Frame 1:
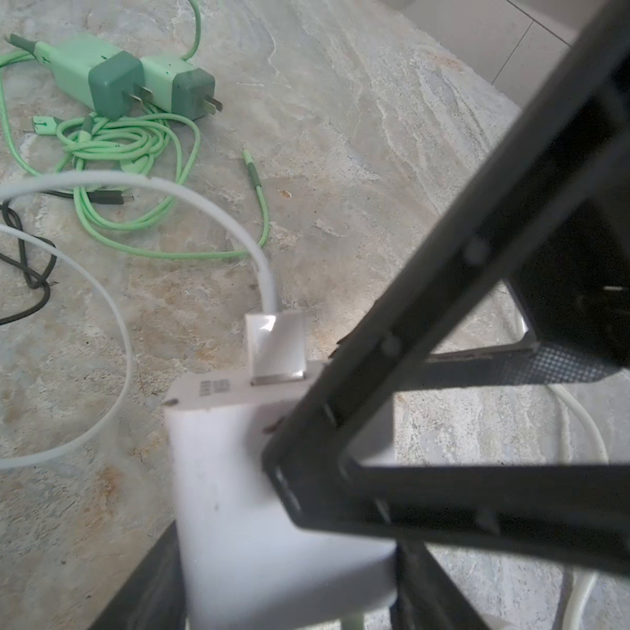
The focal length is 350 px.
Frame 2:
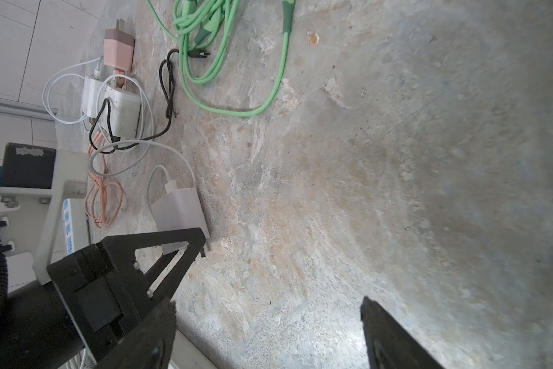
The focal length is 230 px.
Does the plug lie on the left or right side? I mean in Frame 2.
left
